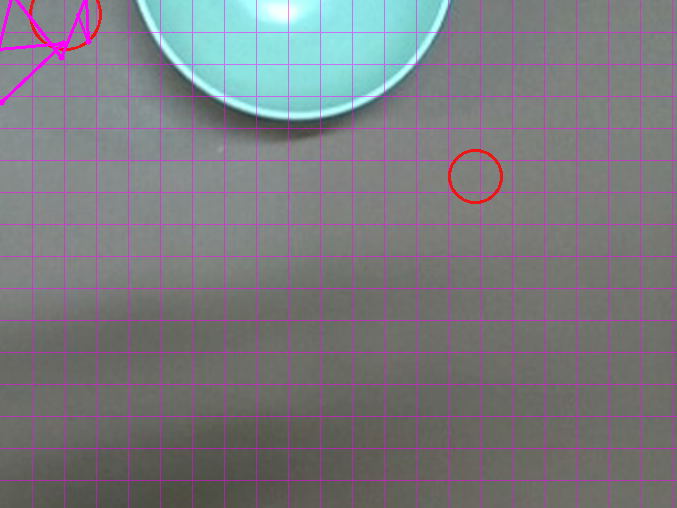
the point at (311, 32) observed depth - 16.8in
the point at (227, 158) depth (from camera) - 17.2in
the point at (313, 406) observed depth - 17.8in
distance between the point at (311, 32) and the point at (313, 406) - 7.0in
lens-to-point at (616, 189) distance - 18.7in
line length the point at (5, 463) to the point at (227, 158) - 7.1in
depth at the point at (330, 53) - 16.7in
